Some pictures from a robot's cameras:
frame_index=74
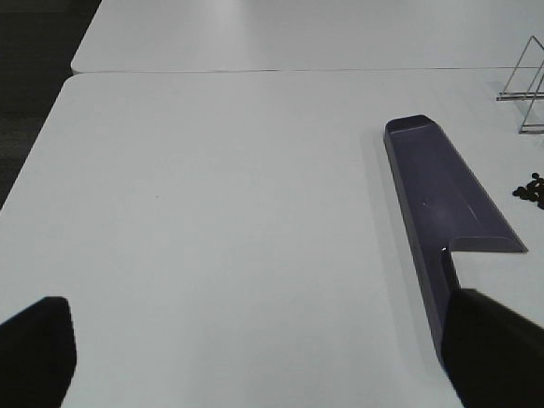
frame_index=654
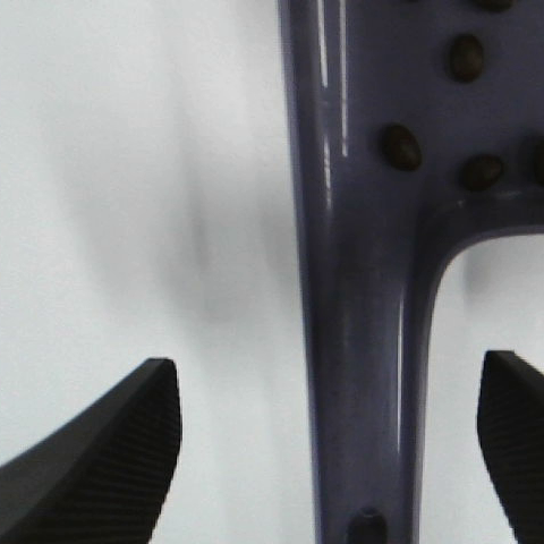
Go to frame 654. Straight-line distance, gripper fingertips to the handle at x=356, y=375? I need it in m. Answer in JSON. {"estimate_m": 0.030}
